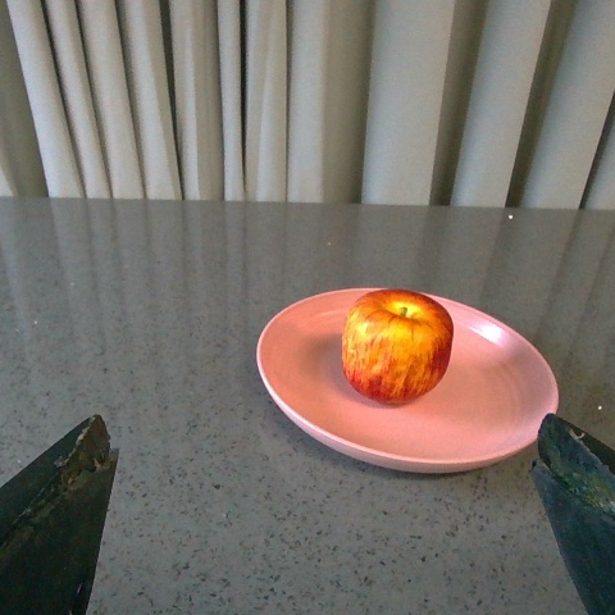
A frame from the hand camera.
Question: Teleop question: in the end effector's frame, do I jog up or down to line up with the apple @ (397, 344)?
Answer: Move down.

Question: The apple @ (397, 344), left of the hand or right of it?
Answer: The answer is right.

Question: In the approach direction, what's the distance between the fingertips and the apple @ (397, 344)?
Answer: 17.2 cm from the fingertips.

